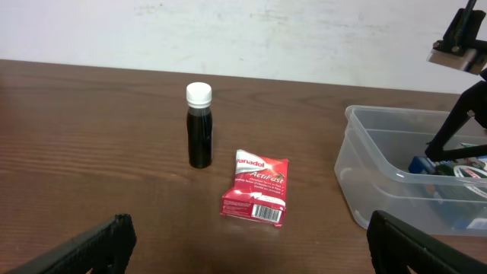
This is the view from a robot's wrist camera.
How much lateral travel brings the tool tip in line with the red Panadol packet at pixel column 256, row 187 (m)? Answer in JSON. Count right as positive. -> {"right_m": 0.012}
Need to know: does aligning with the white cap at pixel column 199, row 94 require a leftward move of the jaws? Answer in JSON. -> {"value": true}
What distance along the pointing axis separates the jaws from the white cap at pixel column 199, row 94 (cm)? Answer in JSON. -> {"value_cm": 20.5}
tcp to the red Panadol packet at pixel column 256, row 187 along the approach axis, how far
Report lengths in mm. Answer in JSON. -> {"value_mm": 152}
